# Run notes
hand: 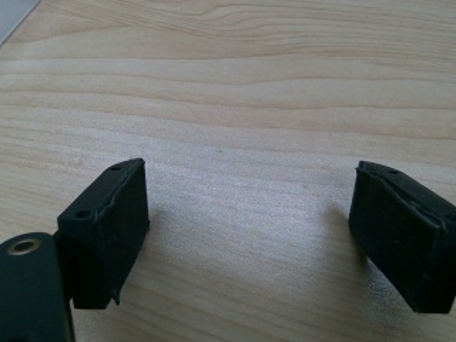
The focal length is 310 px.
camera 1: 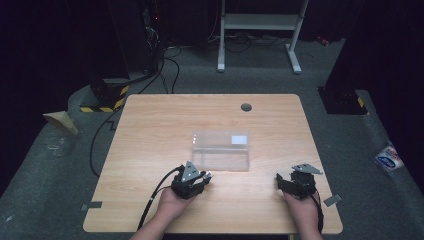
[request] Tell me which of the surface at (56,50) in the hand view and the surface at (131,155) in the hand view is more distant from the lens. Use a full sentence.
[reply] Out of the surface at (56,50) in the hand view and the surface at (131,155) in the hand view, the one further from the camera is the surface at (56,50) in the hand view.
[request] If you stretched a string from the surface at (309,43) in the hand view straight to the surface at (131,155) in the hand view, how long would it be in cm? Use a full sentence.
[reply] A straight line from the surface at (309,43) in the hand view to the surface at (131,155) in the hand view would be 10.0cm long.
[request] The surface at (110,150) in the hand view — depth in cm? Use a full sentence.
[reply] The estimated depth of the surface at (110,150) in the hand view from the camera is 11.9cm.
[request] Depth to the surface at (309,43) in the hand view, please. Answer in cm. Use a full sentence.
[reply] Relative to the camera, the surface at (309,43) in the hand view sits at a depth of 14.9cm.
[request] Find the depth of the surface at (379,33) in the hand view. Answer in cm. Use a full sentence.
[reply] Along the camera's viewing axis, the surface at (379,33) in the hand view is 15.4cm out.
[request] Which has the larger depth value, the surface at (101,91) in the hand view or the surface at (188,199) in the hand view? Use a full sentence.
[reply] Of the surface at (101,91) in the hand view and the surface at (188,199) in the hand view, the camera is farther from the surface at (101,91) in the hand view.
